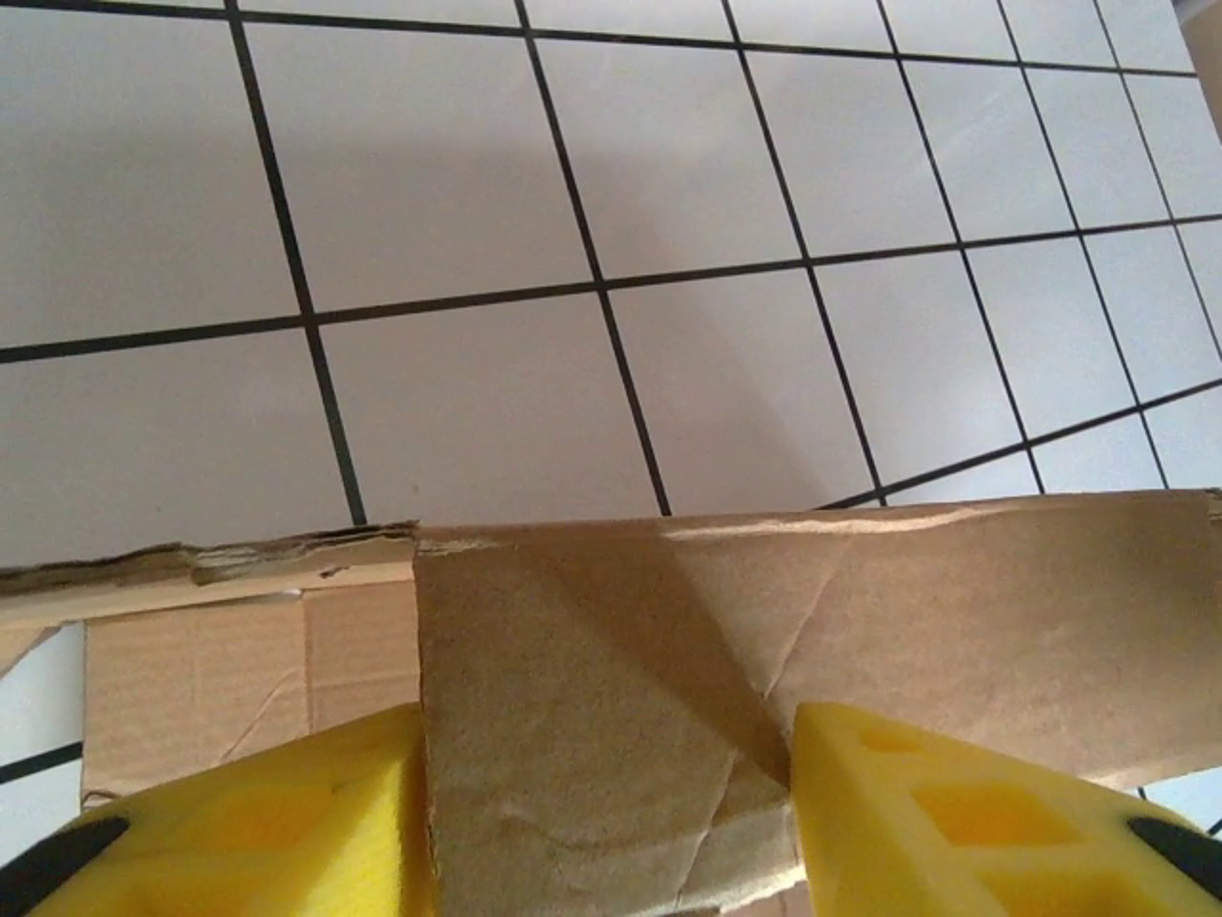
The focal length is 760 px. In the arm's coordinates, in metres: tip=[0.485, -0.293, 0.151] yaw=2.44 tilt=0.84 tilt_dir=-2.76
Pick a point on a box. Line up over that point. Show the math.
Box: at (613, 669)
Where the gripper would land: (618, 737)
Error right in the picture ≈ -0.006 m
Error up in the picture ≈ 0.009 m
Picture right, in the arm's axes = (cos(yaw), sin(yaw)) = (cos(2.44), sin(2.44)) = (-0.764, 0.645)
Picture up, in the arm's axes = (-sin(yaw), cos(yaw)) = (-0.645, -0.764)
Move = error right * picture right + error up * picture up = -0.006 * (-0.764, 0.645) + 0.009 * (-0.645, -0.764) = (-0.001, -0.011) m
New position = tip + move = (0.485, -0.293) + (-0.001, -0.011) = (0.484, -0.304) m
Length of the move = sqrt((-0.001)^2 + (-0.011)^2) = 0.011 m
Lined up before the move (within 0.02 m)? 0.011 < 0.02, so yes
